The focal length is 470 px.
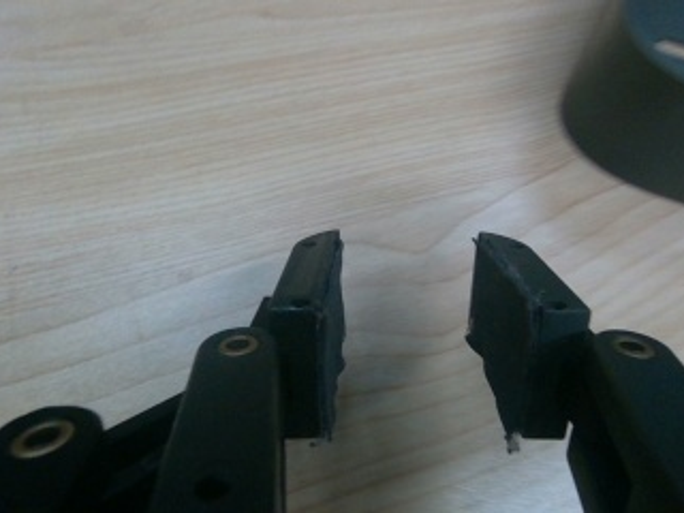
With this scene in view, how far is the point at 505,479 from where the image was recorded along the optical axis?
10.9 cm

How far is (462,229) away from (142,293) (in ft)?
0.30

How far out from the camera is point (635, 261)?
0.13 m

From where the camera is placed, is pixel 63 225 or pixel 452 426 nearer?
pixel 452 426

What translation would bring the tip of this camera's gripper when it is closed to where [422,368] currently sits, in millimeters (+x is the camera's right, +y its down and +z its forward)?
(6, 22, 7)

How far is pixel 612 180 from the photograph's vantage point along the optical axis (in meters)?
0.14

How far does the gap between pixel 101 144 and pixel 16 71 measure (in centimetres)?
4.6

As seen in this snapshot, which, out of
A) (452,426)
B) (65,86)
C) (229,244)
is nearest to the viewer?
(452,426)

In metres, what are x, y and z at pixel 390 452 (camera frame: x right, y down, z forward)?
(0.012, 0.047, 0.112)

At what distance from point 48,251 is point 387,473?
110 mm

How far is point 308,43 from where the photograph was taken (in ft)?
0.55

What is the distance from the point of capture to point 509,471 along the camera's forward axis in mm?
110

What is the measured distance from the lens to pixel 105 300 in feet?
0.42

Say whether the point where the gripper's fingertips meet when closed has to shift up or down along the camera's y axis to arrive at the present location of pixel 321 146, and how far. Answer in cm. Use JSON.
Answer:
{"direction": "up", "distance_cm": 4.3}

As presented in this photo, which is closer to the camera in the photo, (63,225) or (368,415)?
(368,415)

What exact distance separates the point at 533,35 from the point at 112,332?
17.6 centimetres

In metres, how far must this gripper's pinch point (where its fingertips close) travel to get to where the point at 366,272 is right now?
0.02

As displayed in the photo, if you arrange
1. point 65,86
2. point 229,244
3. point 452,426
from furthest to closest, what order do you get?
point 65,86 → point 229,244 → point 452,426

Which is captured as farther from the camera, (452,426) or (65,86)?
(65,86)

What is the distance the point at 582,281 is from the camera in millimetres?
131

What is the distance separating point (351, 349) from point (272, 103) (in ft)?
0.29

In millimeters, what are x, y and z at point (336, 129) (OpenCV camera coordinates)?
(-2, -42, 153)

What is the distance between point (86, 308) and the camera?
0.13 m

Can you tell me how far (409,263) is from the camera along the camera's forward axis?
133 mm

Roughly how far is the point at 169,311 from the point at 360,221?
0.06 m

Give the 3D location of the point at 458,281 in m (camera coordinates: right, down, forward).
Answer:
(0.033, 0.007, 0.131)

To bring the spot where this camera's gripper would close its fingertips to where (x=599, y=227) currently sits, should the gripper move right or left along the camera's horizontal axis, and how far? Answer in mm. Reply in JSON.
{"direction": "right", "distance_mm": 64}
